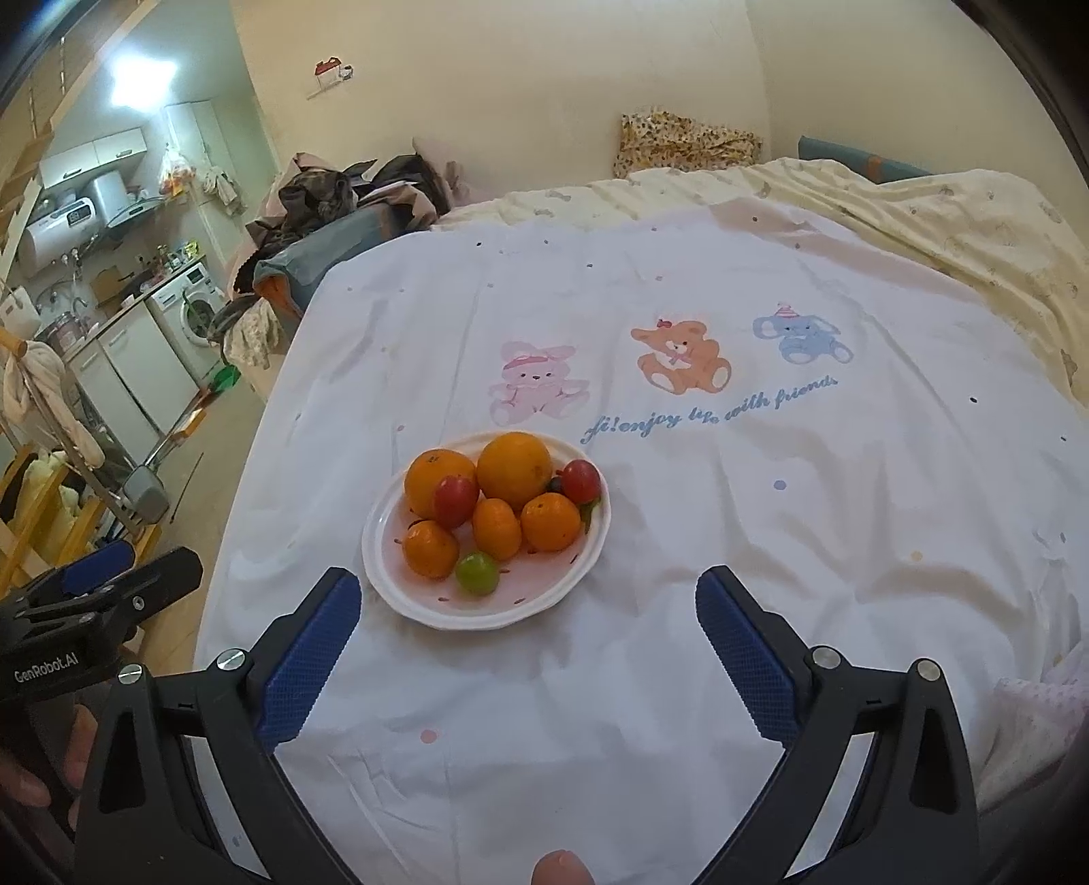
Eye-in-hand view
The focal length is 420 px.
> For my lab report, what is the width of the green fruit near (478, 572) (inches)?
Somewhere near 1.2 in.
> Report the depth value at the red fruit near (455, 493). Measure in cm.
Maybe 30.1 cm.
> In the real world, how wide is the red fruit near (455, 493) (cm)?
That'd be about 3.2 cm.
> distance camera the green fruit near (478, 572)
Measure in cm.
I'd say 28.1 cm.
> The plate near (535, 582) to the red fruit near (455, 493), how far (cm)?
It comes to 8.6 cm.
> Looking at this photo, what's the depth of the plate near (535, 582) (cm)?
Its depth is about 28.8 cm.
